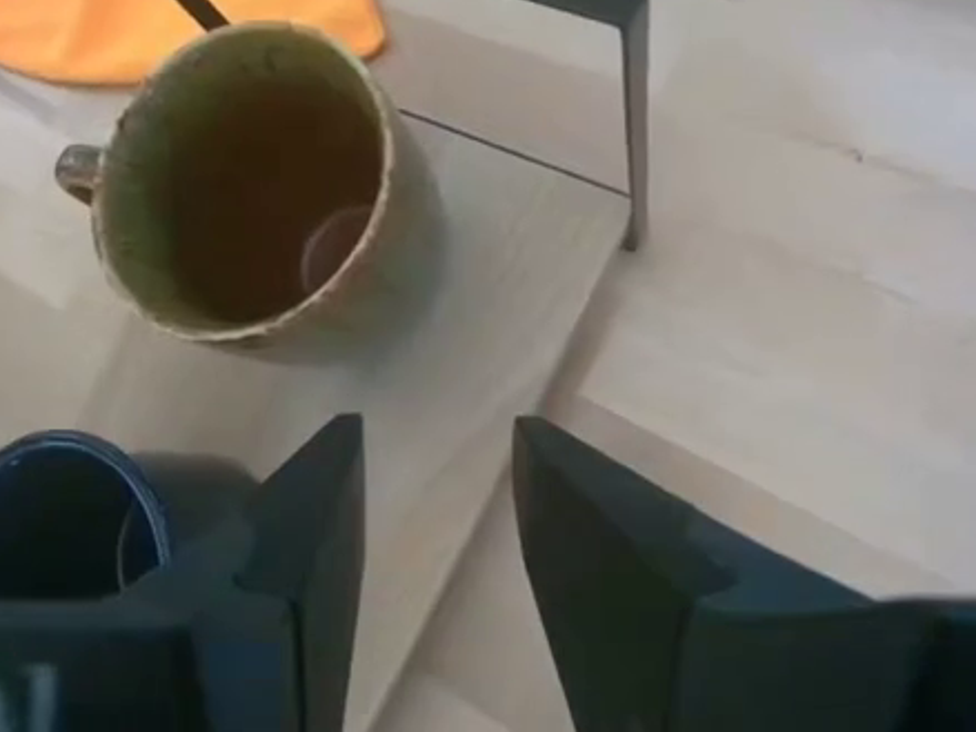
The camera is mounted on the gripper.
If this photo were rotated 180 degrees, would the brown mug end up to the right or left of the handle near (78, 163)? Left
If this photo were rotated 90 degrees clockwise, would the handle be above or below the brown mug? Above
